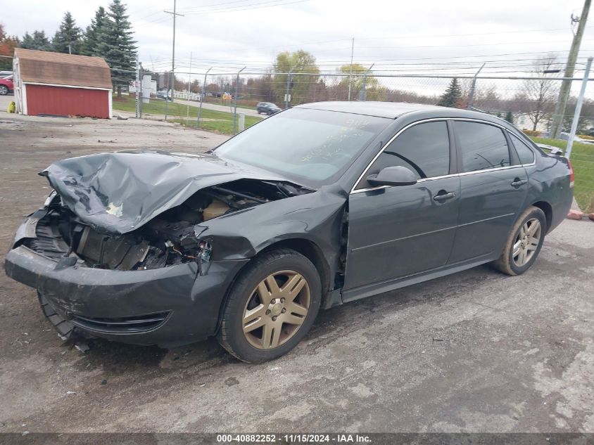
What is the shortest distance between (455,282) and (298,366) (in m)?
2.39

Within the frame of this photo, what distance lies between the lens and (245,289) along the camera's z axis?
2975 mm

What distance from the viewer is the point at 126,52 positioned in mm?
40729

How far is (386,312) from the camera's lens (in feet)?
13.6

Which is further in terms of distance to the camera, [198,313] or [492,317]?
[492,317]

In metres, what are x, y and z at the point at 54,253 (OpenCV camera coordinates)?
(-1.64, 0.21, 3.26)

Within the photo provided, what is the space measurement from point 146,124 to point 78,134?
643cm

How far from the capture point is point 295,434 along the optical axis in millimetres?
2588

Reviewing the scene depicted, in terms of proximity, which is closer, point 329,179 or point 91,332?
point 91,332

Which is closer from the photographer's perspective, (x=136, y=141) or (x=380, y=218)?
(x=380, y=218)

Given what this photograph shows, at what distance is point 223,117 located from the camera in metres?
25.0

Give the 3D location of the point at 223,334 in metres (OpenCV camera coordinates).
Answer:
(-0.46, 0.70, 3.01)

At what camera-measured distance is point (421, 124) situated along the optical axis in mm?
4023

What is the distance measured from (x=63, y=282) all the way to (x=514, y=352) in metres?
3.15

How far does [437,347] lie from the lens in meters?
3.62

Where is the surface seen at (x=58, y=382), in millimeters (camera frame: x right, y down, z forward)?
(-1434, 959, 2894)

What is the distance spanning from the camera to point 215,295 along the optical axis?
9.46ft

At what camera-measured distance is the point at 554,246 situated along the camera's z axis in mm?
6458

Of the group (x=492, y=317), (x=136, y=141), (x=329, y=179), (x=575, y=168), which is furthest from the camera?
(x=136, y=141)

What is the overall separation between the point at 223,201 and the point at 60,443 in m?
1.68

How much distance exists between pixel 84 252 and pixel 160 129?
699 inches

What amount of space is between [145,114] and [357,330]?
28467mm

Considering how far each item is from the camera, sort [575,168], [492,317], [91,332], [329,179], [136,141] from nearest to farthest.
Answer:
[91,332], [329,179], [492,317], [575,168], [136,141]
